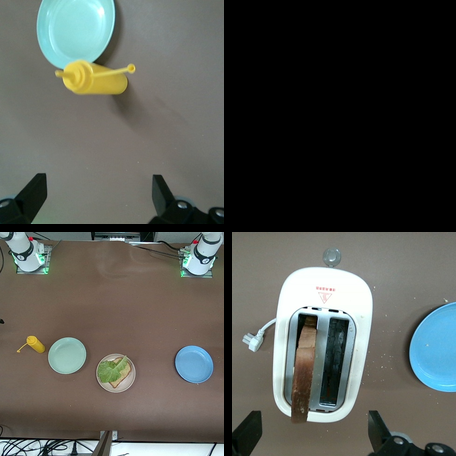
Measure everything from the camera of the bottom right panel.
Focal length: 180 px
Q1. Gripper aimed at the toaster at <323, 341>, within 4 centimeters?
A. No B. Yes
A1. A

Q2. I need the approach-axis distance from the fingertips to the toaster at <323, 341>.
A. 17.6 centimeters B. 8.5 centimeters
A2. B

